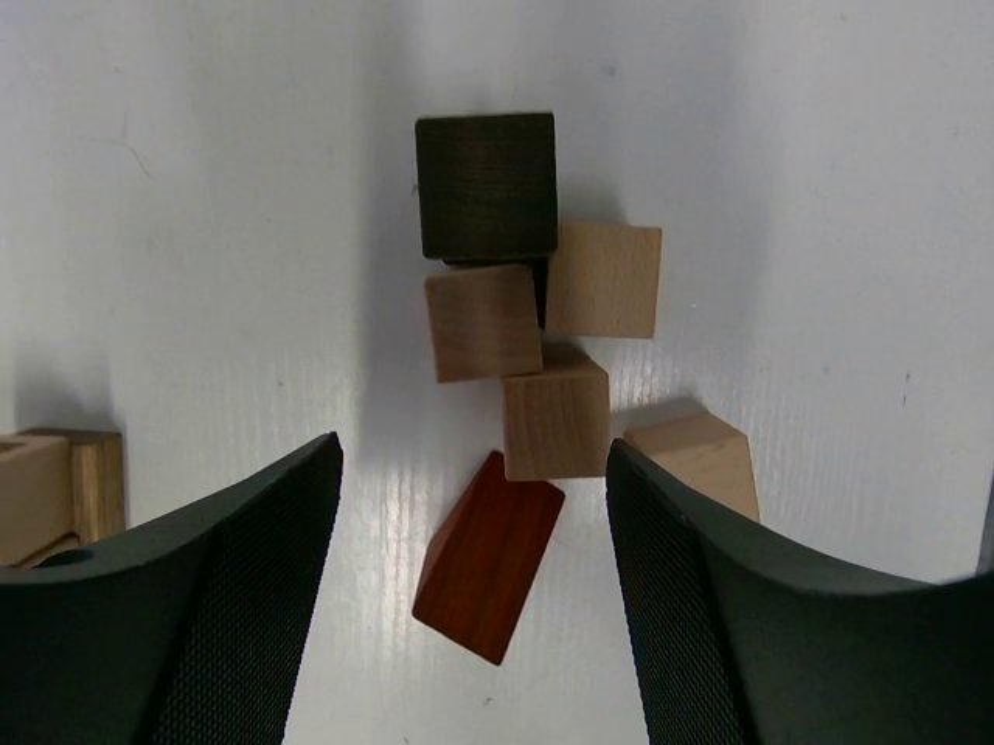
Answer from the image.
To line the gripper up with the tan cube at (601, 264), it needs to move 3 cm to the right.
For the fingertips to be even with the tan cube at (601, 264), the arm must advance 4 cm.
